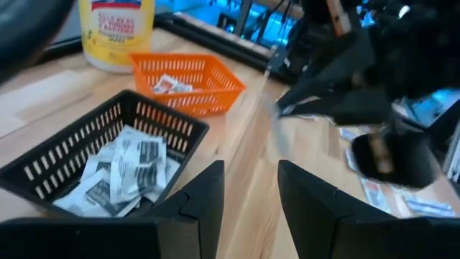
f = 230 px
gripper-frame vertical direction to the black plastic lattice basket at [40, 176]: down
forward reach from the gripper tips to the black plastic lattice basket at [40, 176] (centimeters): 7.4
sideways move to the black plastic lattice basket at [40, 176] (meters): left: 0.173
